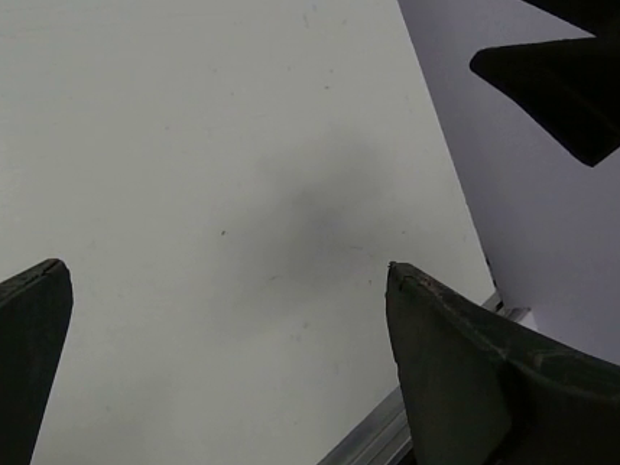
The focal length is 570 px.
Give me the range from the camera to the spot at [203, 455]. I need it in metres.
I'd estimate 0.400 metres.
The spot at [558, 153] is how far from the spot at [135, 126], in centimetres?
Somewhere around 52.5 centimetres.
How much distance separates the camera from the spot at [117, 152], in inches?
About 15.1 inches from the camera.
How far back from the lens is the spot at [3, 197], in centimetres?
It's 32.3 centimetres away.
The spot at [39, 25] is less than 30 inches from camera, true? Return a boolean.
true
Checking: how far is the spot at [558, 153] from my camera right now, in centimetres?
It's 71.0 centimetres away.
